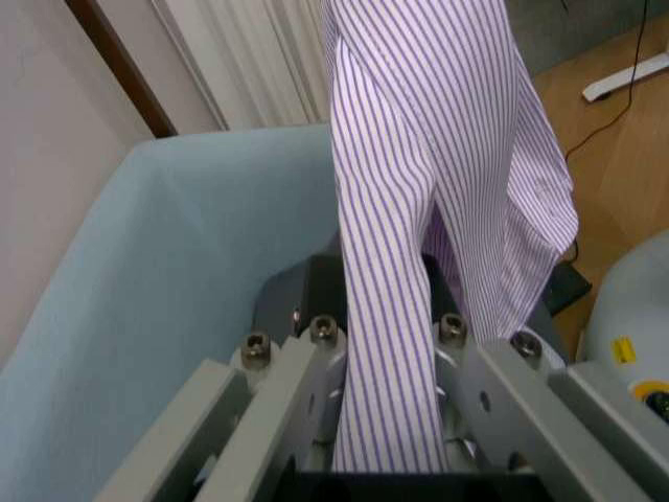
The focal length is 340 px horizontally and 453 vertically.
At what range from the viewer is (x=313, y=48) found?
3.801ft

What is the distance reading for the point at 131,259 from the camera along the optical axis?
1.920 feet

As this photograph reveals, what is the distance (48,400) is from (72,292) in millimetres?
131

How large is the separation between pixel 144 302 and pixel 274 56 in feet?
2.595

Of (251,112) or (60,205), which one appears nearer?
(60,205)

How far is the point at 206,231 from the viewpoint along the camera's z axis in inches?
29.11

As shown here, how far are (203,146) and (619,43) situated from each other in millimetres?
1647

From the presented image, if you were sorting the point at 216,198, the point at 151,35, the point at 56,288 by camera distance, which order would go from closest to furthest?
1. the point at 56,288
2. the point at 216,198
3. the point at 151,35

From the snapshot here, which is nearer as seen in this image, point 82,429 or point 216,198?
point 82,429

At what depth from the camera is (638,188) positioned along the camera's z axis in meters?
1.055

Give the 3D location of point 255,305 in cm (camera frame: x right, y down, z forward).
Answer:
(-18.8, 9.9, 85.0)

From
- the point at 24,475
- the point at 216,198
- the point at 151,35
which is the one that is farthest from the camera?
the point at 151,35

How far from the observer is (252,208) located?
73.6cm

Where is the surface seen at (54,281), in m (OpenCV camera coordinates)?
(-0.436, 0.034, 0.533)

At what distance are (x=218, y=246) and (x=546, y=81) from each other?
141.8cm

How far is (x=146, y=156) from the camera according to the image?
69.7cm

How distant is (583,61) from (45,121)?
1.792 metres

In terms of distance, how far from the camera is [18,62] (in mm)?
588

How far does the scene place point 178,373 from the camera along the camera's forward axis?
0.610m

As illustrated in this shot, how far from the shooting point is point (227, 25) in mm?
1052

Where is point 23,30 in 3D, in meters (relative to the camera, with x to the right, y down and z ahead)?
(-0.553, -0.300, 0.611)

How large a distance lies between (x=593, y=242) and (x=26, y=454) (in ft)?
4.349

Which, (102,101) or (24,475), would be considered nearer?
(24,475)
